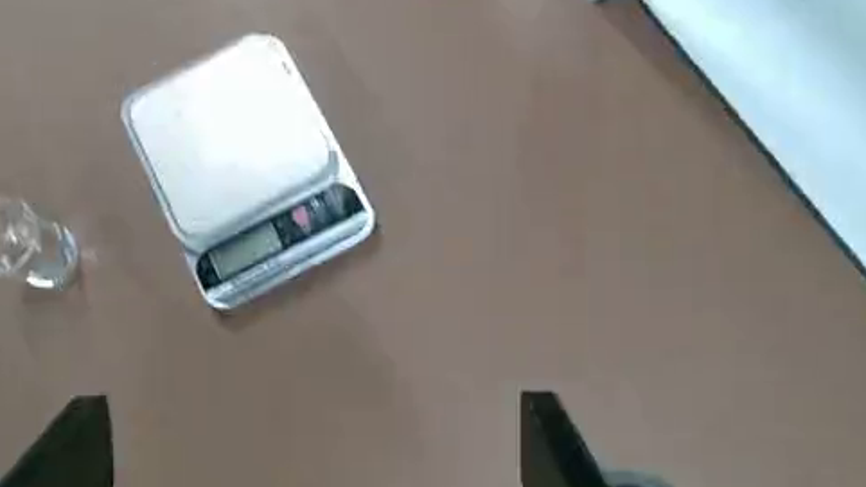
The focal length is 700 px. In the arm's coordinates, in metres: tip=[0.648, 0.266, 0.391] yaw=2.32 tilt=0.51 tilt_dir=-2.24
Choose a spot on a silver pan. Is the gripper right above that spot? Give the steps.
Silver pan: at (245, 166)
Spot straight below the gripper: (395, 423)
Gap right in the image ≈ -0.114 m
Gap up in the image ≈ 0.192 m
Image right, in the arm's axes = (cos(yaw), sin(yaw)) = (cos(2.32), sin(2.32)) = (-0.681, 0.732)
Image up, in the arm's axes = (-sin(yaw), cos(yaw)) = (-0.732, -0.681)
Move = gap right · image right + gap up · image up = -0.114 · (-0.681, 0.732) + 0.192 · (-0.732, -0.681) = (-0.063, -0.214) m
Target = tip + move = (0.648, 0.266) + (-0.063, -0.214) = (0.585, 0.052) m
Length of the move = √((-0.063)² + (-0.214)²) = 0.223 m
Lined up (within 0.02 m)? 0.223 ≥ 0.02, so no
